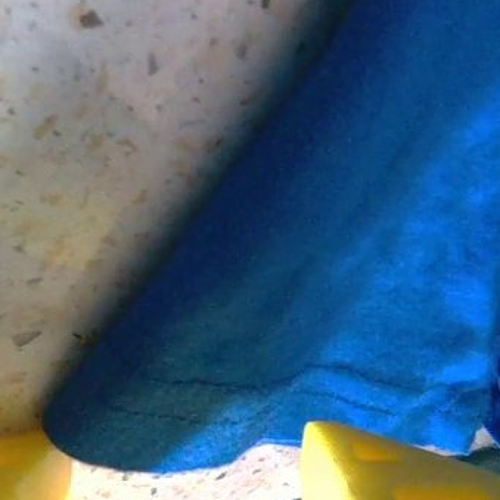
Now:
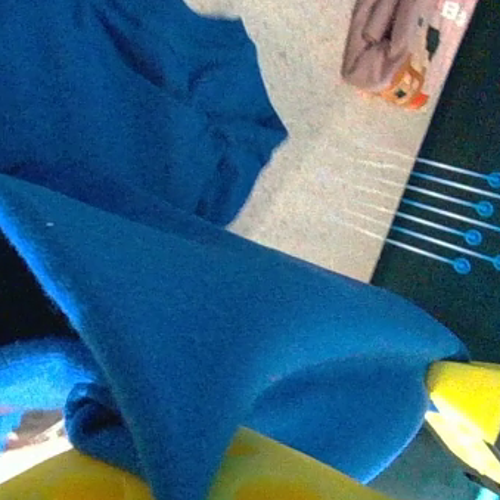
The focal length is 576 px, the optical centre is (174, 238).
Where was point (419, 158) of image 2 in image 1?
out of view
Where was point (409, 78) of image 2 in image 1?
out of view
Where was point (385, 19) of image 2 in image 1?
out of view
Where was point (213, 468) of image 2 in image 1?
on the gripper
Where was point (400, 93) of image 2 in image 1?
out of view
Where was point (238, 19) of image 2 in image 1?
out of view
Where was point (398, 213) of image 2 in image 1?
out of view
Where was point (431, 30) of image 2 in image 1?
out of view
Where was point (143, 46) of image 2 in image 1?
out of view
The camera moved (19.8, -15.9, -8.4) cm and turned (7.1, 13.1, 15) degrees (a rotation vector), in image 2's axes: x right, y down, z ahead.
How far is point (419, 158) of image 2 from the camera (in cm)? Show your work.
Same point in image 1: out of view, so can't triangulate
Depth ≈ 73.3 cm
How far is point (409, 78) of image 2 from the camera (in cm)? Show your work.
Same point in image 1: out of view, so can't triangulate
Depth ≈ 49.5 cm
